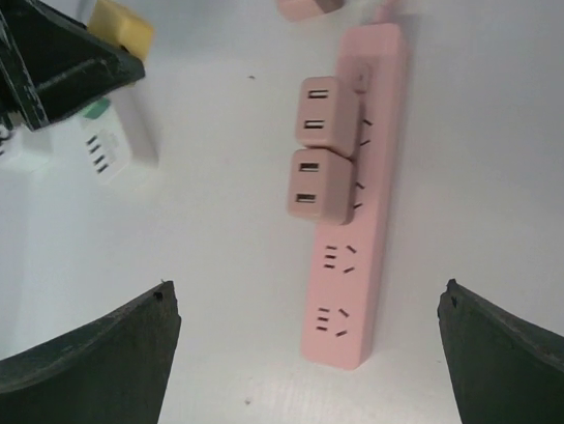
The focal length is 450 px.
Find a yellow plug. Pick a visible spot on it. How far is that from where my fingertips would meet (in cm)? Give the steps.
Where the fingertips would meet: at (309, 289), depth ≈ 14.9 cm
Yellow plug: at (117, 25), depth ≈ 28.7 cm
Forward = object depth − fingertip depth = 28.7 − 14.9 = 13.8 cm
Right of the fingertips ≈ -12.6 cm
Down from the fingertips ≈ -15.5 cm
Distance = √(forward² + right² + down²) = √(13.8² + (-12.6)² + (-15.5)²) = 24.3 cm
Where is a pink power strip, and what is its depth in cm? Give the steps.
Location: (373, 56)
Edges: (333, 366), (378, 24)
Span in the image = √((378 − 333)² + (366 − 24)²) = 345 px
Physical span ≈ 22.8 cm
Distance = focal length × physical span ÷ span in the image = 450 × 22.8 ÷ 345 = 29.7 cm
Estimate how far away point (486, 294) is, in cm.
28.3
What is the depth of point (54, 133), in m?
0.47
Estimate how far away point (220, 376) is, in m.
0.36
